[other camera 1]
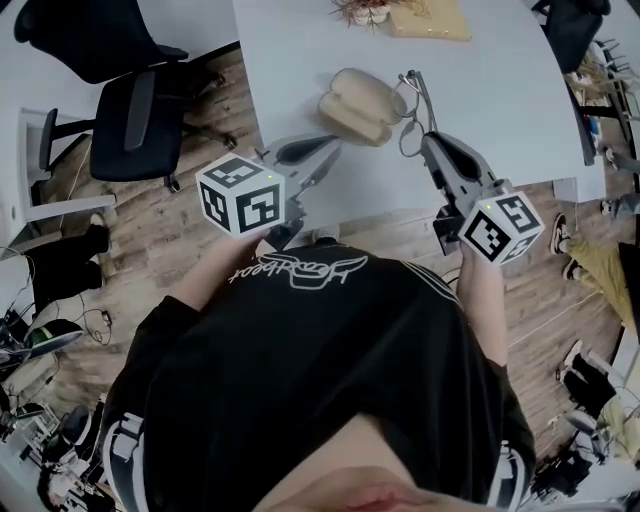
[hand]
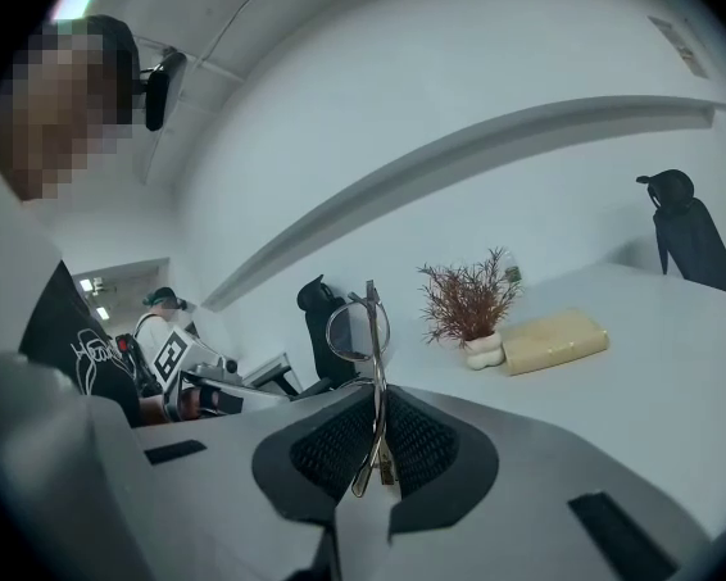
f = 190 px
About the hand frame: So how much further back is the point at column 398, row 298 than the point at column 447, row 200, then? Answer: 20.9 cm
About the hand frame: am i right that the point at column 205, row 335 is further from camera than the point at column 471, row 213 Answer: yes
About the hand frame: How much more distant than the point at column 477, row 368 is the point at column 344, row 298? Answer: 78.0 cm
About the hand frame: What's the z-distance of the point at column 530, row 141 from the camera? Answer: 56.8 cm
